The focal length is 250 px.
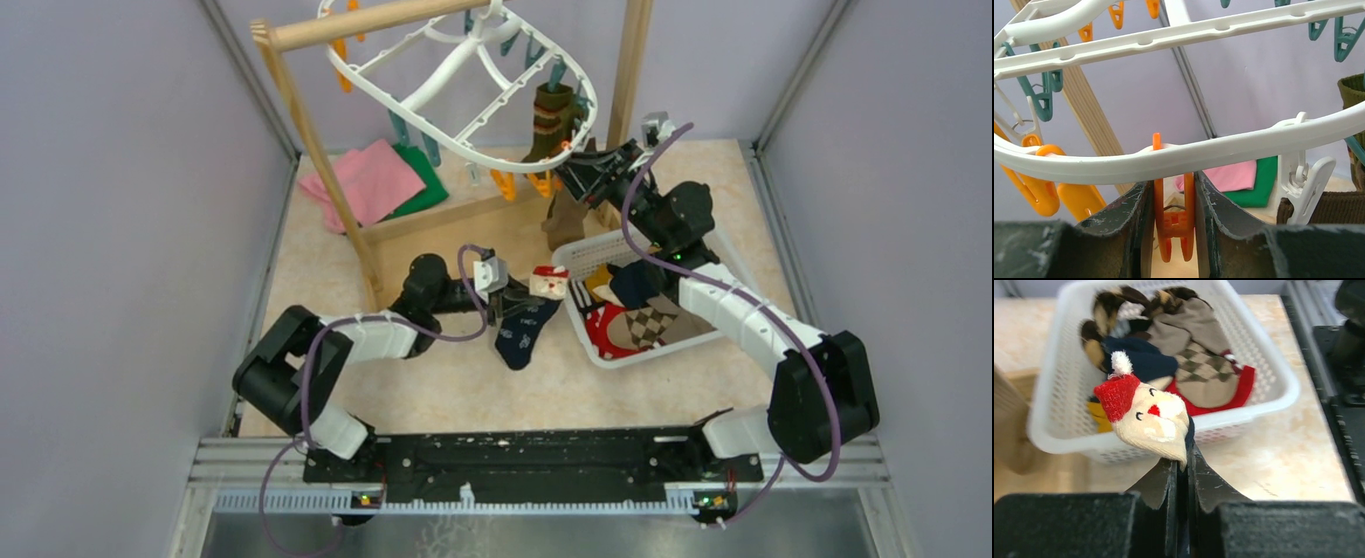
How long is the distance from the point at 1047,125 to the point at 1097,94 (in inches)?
6.29

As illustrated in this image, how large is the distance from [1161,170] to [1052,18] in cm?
21.7

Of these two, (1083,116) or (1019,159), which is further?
(1083,116)

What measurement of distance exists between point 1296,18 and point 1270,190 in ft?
1.553

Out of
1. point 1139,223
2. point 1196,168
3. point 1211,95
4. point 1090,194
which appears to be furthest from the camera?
point 1211,95

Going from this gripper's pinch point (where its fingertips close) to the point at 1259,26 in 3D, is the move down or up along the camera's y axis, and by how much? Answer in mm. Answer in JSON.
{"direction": "up", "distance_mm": 108}

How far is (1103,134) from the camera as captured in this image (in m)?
0.481

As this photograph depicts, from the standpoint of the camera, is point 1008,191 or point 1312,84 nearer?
point 1312,84

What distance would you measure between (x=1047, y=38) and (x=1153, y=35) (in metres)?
0.122

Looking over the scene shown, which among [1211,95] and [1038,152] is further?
[1211,95]

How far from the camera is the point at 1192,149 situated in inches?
4.37

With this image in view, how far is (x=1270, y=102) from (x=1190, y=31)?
0.521 meters

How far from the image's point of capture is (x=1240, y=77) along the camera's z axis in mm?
702

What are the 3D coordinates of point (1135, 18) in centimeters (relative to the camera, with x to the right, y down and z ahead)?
(-13.1, -35.5, 74.0)

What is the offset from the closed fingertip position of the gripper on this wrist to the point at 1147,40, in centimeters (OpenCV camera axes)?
(-2.3, -9.7, 4.5)

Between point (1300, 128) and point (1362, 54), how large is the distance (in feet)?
1.444

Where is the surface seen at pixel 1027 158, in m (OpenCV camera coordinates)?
(-0.073, 0.009, 0.120)

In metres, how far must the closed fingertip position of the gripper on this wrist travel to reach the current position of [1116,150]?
0.373

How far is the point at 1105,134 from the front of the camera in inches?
19.05

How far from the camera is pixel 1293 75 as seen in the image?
0.566 meters

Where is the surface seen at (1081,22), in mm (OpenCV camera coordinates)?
(-96, -114, 246)

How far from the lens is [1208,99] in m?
0.887

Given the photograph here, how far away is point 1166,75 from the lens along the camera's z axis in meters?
0.838

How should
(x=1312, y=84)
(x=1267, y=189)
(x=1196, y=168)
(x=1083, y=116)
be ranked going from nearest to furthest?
(x=1196, y=168) < (x=1083, y=116) < (x=1312, y=84) < (x=1267, y=189)

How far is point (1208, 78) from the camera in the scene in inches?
32.20

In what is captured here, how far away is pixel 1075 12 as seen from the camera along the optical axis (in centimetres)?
24.1

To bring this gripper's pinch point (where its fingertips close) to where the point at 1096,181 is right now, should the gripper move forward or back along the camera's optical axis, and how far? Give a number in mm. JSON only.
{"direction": "back", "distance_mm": 33}
